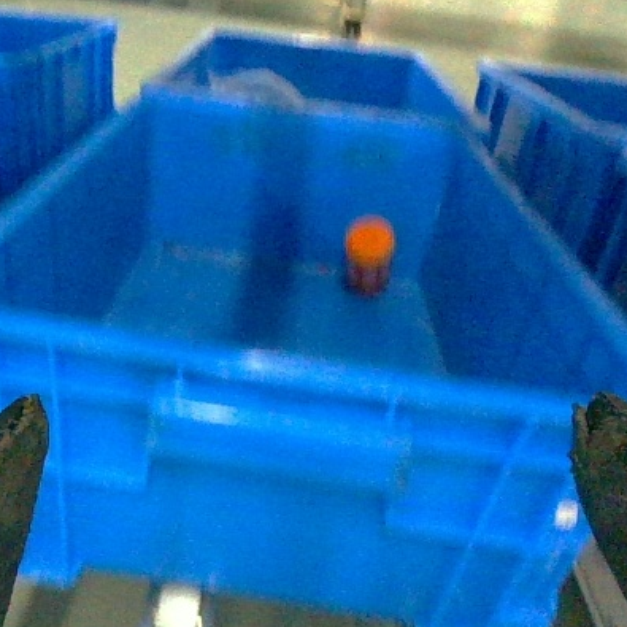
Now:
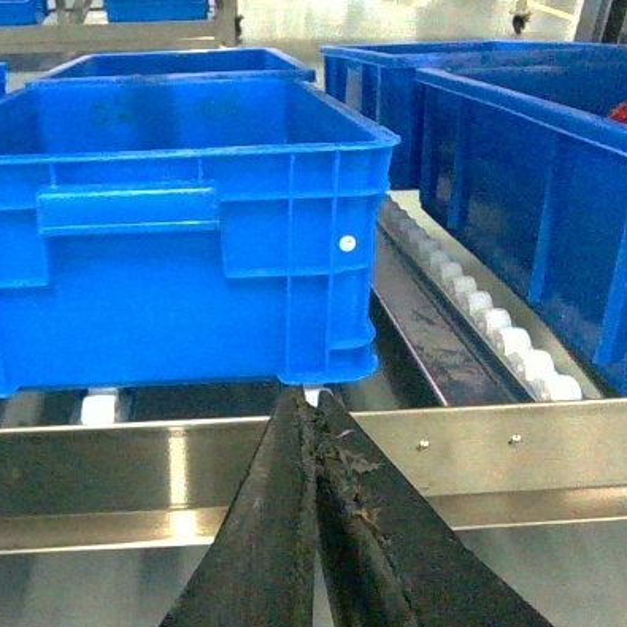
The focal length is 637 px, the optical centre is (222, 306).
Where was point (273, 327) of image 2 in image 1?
[426, 585]
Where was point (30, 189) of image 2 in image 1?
[143, 382]
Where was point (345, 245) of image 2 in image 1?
[561, 524]
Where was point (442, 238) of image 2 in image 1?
hidden
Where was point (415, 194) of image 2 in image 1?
hidden
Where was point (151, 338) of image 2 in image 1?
[262, 564]
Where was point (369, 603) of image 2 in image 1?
on the gripper
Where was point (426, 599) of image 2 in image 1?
on the gripper
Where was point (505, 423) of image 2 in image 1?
out of view
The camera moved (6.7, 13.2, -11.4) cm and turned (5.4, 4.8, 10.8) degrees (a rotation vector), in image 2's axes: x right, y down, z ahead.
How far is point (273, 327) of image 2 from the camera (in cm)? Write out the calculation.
Match in image 1: (426, 585)
Lens distortion: small
Without the rotation = (426, 585) rotated by (-5.4, -4.8, -10.8) degrees = (431, 611)
Disparity in y = 611 - 327 = 284 px
Pixels from centre = 611 - 306 = 305 px
Depth = (focal length * move down - pixels from centre * move ahead) / disparity = (637 * 13.2 - 305 * (-11.4)) / 284 = (8408.4 - (-3477)) / 284 = 11885.4 / 284 = 41.9 cm
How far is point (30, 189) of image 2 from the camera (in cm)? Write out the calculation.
Match in image 1: (143, 382)
Lens distortion: small
Without the rotation = (143, 382) rotated by (-5.4, -4.8, -10.8) degrees = (109, 464)
Disparity in y = 464 - 189 = 275 px
Pixels from centre = 464 - 306 = 158 px
Depth = (focal length * move down - pixels from centre * move ahead) / disparity = (637 * 13.2 - 158 * (-11.4)) / 275 = (8408.4 - (-1801.2)) / 275 = 10209.6 / 275 = 37.1 cm
